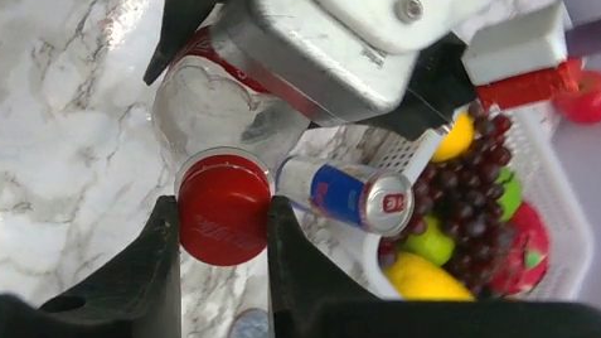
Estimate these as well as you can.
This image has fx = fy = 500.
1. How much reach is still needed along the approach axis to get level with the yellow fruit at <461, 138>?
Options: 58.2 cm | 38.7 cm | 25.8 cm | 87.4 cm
25.8 cm
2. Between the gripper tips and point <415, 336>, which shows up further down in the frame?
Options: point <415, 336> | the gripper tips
point <415, 336>
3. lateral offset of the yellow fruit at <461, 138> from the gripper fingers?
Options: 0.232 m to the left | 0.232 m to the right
0.232 m to the right
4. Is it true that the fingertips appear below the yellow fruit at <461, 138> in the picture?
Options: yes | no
yes
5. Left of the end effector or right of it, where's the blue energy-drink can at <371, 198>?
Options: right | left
right
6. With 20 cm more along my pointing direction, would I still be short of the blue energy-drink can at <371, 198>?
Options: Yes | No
No
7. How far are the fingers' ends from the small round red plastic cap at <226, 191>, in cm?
1.4 cm
